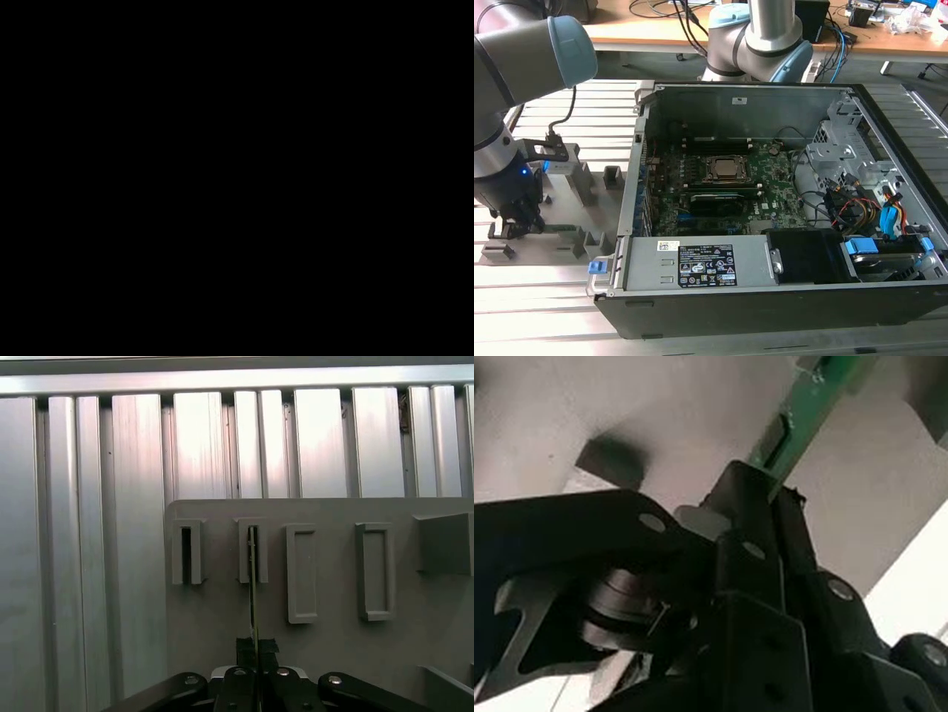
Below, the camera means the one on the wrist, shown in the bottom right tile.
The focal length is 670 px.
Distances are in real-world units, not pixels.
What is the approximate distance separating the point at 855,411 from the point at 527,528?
0.314ft

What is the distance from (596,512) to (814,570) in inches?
1.85

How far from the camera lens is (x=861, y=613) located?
12.5 centimetres

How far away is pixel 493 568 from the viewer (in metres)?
0.089

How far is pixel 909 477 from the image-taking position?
17.4 centimetres

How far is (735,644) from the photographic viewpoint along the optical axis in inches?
3.49

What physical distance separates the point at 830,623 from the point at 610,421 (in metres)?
0.083

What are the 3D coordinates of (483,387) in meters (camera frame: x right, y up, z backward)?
(-0.057, 0.037, -0.167)

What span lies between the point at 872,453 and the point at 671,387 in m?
0.054

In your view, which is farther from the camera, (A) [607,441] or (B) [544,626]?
(A) [607,441]

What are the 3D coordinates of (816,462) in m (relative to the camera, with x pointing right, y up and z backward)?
(0.027, 0.018, -0.173)

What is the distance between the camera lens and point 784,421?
0.507ft

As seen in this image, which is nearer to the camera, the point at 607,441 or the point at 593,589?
the point at 593,589

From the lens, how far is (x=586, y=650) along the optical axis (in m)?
0.112

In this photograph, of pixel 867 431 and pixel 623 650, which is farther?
pixel 867 431

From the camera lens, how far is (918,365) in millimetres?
159

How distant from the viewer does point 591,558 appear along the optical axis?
0.338ft

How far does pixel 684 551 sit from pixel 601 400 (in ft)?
0.212

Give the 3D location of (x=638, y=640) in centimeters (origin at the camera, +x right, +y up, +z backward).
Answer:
(-1.2, -1.8, -11.3)

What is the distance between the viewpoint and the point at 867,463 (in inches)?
6.81
